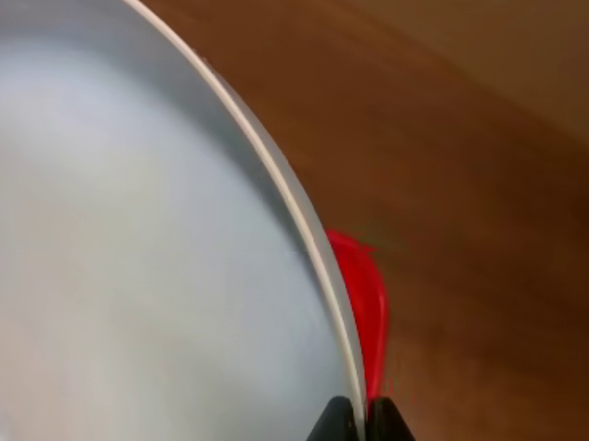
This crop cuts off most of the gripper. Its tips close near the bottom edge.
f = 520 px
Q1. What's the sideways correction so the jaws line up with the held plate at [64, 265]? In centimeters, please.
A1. Approximately 6.6 cm to the left.

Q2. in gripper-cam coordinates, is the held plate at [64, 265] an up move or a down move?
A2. Needs to go up.

